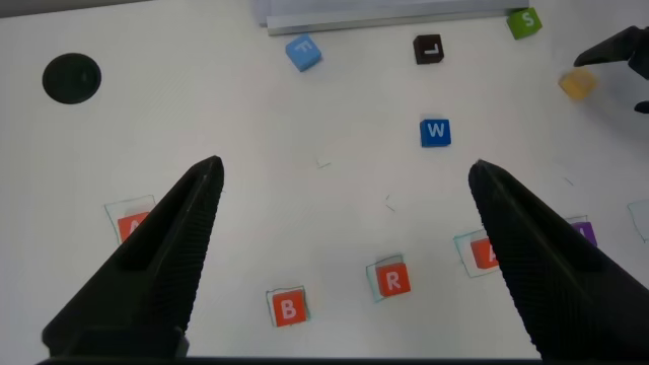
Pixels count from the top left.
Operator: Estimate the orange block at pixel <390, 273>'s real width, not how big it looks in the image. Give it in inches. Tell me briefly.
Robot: The orange block at pixel <390, 273> is approximately 1.2in in width.
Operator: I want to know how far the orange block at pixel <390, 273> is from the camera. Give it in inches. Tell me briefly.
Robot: The orange block at pixel <390, 273> is at a depth of 13.4in.
